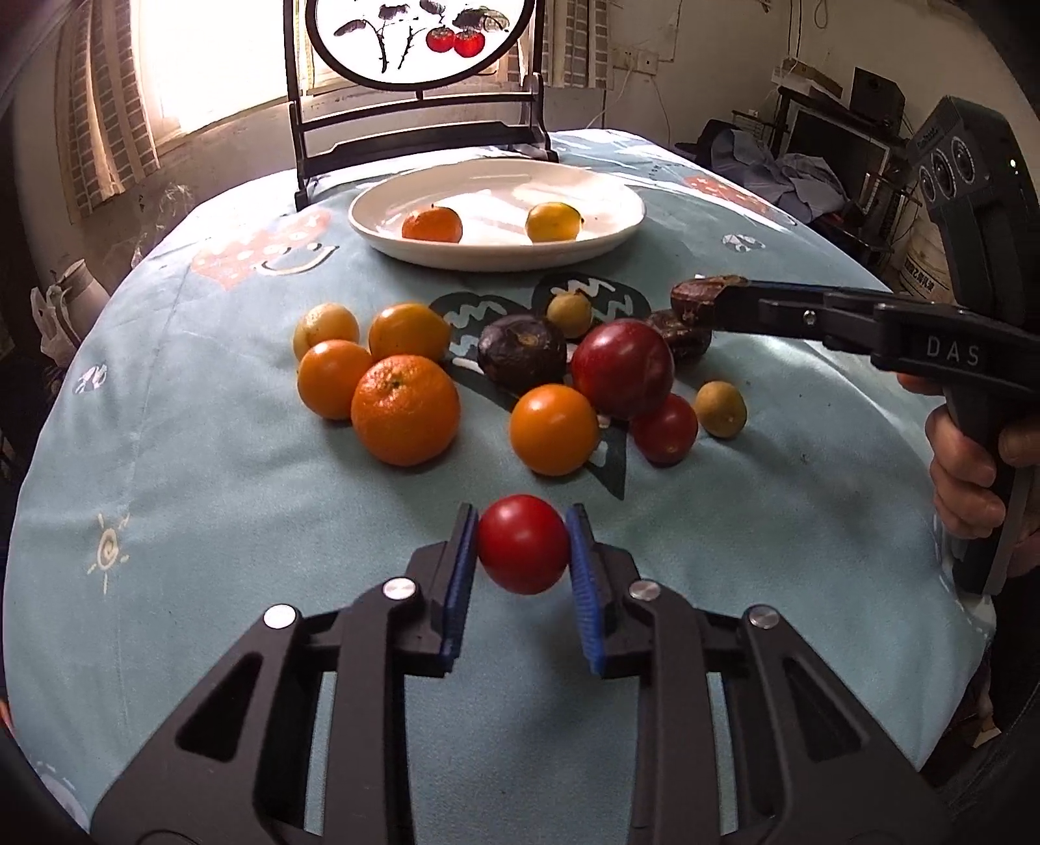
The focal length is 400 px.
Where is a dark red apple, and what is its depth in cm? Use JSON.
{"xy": [623, 368], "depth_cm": 13.9}
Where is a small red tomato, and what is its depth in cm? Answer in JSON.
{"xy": [521, 535], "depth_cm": 10.6}
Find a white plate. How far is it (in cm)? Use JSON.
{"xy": [493, 195], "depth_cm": 37.3}
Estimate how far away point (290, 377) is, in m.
0.195
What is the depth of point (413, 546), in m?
0.141
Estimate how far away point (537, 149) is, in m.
0.496
